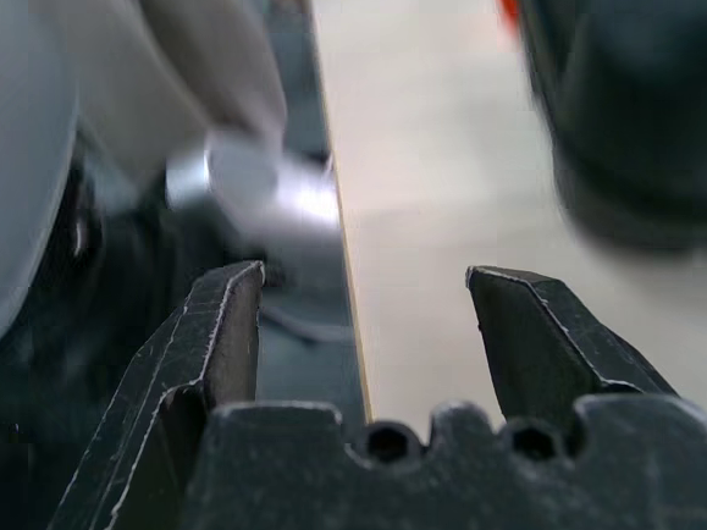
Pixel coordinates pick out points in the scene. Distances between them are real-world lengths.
- distance between the point at column 586, row 391 and the point at column 519, row 401: 23 millimetres
- depth reading for the point at column 200, row 298: 76 millimetres
- distance camera to the point at column 520, row 353: 83 millimetres
- the point at column 565, row 304 z distance from camera: 74 millimetres
- camera proximity the point at column 519, row 401 vs the point at column 586, row 391: the point at column 586, row 391
- estimated depth of the point at column 562, row 344: 68 millimetres
